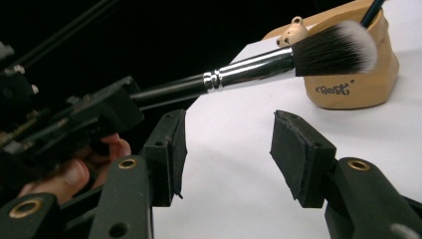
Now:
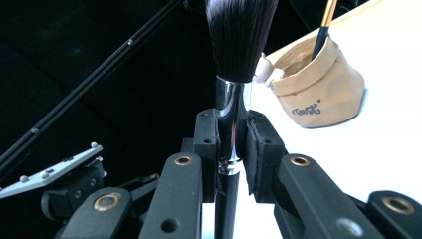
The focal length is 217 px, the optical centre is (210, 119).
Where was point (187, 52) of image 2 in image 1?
[187, 11]
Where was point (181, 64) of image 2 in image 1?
[179, 23]
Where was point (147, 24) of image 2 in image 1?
out of view
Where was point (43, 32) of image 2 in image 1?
out of view
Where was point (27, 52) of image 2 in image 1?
out of view
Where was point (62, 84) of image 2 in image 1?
[43, 23]
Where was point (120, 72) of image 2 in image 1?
[112, 21]
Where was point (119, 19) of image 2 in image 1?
out of view
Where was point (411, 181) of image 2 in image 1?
out of view
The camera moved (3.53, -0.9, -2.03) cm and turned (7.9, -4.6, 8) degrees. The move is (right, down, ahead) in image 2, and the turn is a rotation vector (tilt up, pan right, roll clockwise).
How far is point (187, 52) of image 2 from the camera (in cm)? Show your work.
Same point in image 1: (187, 11)
Lens distortion: small
Corrected for the turn = (187, 11) rotated by (-7.9, 4.6, -8) degrees = (193, 49)
Disparity in x = 193 - 187 = 6 px, too small to triangulate
Depth by eye ≈ 117.2 cm
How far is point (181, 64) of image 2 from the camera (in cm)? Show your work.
Same point in image 1: (179, 23)
Lens distortion: small
Corrected for the turn = (179, 23) rotated by (-7.9, 4.6, -8) degrees = (187, 61)
Disparity in x = 187 - 181 = 6 px, too small to triangulate
Depth by eye ≈ 115.6 cm
